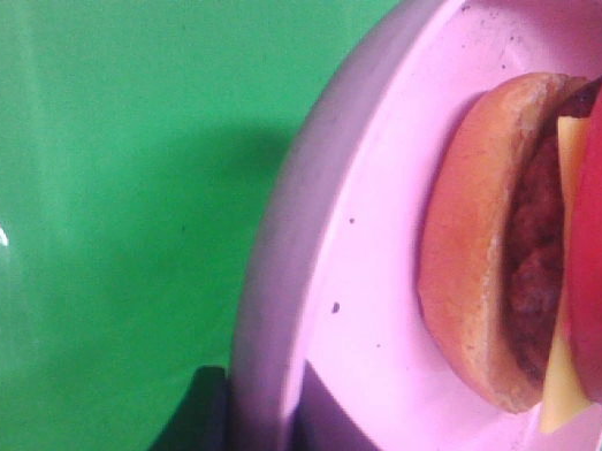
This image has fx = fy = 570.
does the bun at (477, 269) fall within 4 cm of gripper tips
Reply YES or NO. NO
